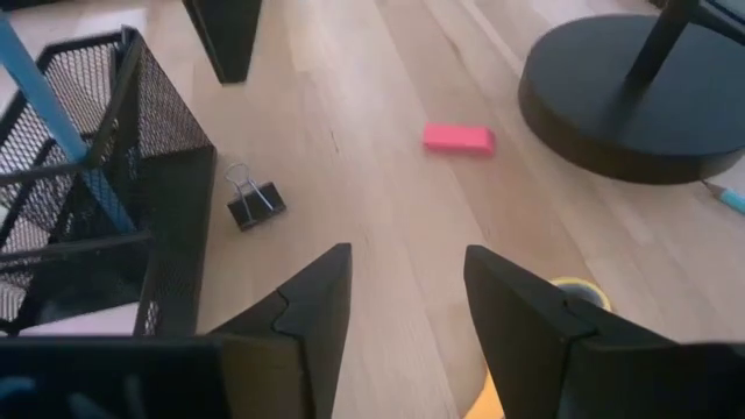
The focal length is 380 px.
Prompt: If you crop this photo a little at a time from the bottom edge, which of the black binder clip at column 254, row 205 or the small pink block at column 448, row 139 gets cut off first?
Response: the black binder clip

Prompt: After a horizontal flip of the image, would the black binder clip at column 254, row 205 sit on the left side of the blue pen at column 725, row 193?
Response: no

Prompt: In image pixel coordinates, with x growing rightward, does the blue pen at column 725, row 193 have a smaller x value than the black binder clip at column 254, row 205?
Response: no

